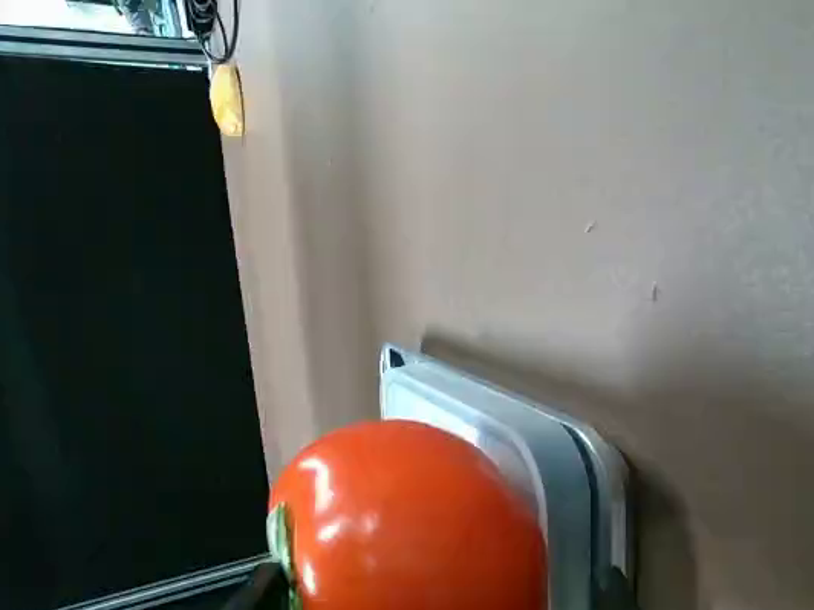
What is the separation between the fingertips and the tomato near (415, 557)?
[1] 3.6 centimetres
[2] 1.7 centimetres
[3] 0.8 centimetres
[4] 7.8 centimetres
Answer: [1] 3.6 centimetres
